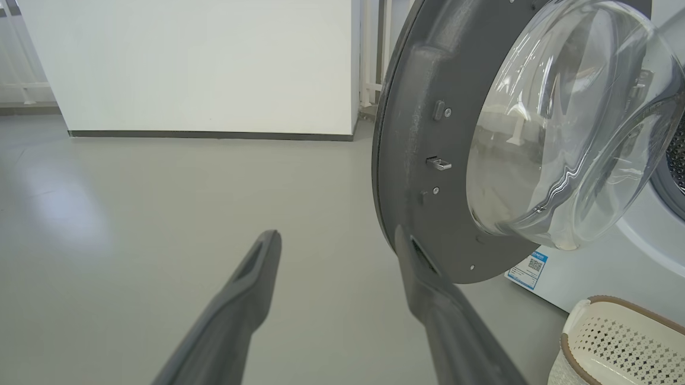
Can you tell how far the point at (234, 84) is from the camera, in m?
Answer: 1.55 meters.
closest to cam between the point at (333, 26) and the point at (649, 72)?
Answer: The point at (649, 72).
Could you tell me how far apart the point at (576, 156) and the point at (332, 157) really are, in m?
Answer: 1.24 meters.
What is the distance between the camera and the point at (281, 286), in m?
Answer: 0.74 meters.
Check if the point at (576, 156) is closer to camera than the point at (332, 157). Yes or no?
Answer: Yes.
